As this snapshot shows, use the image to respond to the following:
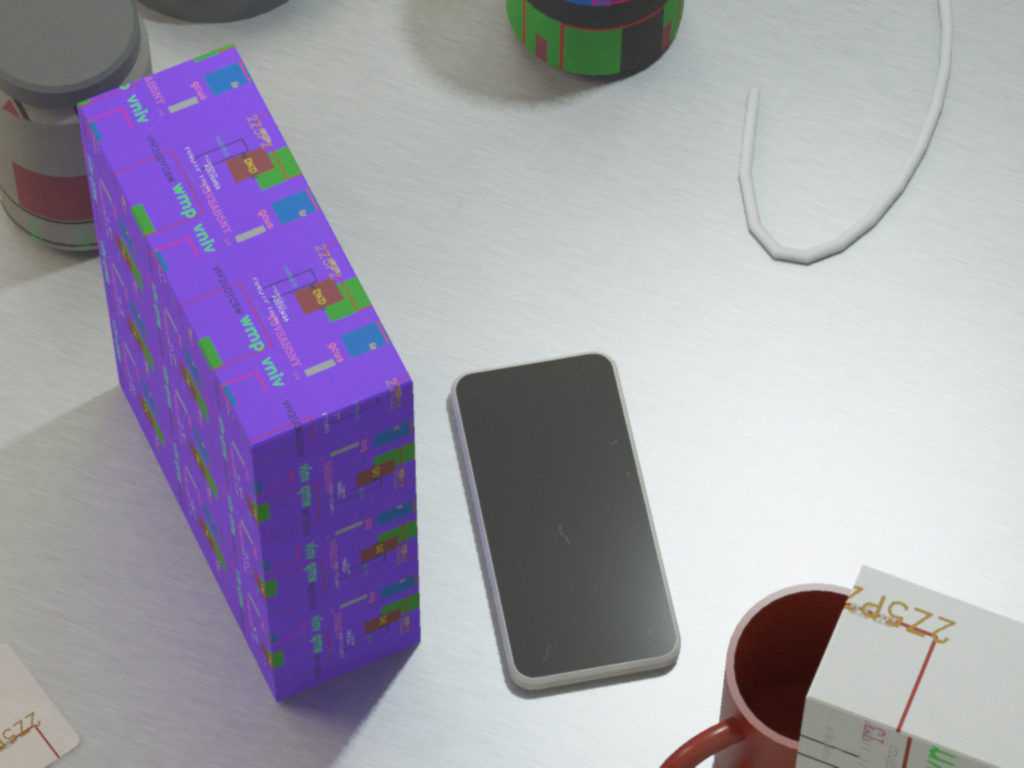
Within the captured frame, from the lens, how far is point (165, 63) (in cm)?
180.6

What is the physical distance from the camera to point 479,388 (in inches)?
67.75

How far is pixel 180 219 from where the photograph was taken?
1526 millimetres

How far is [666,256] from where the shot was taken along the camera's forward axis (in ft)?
5.778

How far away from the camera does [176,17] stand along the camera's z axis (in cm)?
181.6

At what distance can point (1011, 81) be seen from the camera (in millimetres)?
1804

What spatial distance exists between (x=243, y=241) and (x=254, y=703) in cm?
22.3

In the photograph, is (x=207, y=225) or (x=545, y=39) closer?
(x=207, y=225)

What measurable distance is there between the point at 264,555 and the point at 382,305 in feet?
0.723

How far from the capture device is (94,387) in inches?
68.10

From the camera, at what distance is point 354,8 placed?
182.0 centimetres

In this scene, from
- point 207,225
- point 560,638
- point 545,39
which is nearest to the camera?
point 207,225

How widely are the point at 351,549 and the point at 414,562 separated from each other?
0.132ft

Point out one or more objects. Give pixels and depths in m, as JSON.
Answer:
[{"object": "box", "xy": [257, 370], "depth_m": 1.496}]

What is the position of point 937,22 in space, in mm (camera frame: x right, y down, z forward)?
(180, -153, 1818)

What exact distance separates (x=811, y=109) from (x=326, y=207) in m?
0.207

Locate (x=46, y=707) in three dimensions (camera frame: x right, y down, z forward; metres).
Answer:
(-0.179, 0.125, 1.660)

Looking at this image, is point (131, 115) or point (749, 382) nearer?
point (131, 115)
